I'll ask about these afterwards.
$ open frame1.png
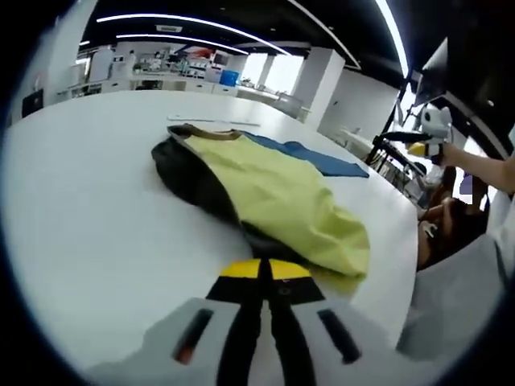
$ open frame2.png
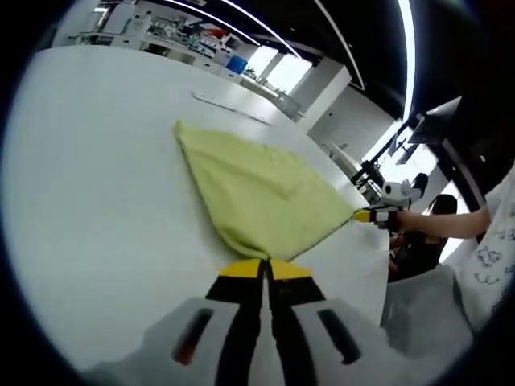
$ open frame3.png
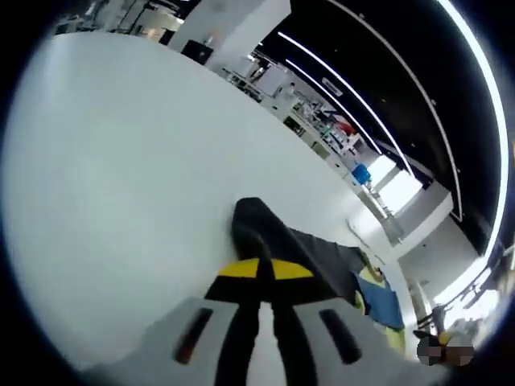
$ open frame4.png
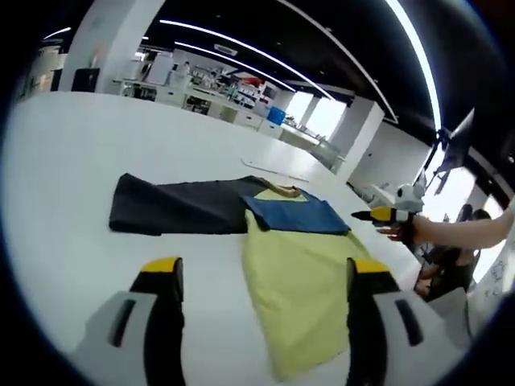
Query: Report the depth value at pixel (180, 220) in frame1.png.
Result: 6.0 inches.
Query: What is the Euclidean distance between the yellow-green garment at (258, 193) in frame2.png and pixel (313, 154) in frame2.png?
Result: 18.7 inches.
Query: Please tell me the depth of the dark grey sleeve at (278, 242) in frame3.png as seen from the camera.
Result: 7.0 inches.
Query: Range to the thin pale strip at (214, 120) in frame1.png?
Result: 17.0 inches.
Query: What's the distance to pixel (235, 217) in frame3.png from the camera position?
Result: 6.9 inches.
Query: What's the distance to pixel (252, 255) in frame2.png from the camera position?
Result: 5.6 inches.
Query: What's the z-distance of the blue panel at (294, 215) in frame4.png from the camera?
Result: 15.0 inches.
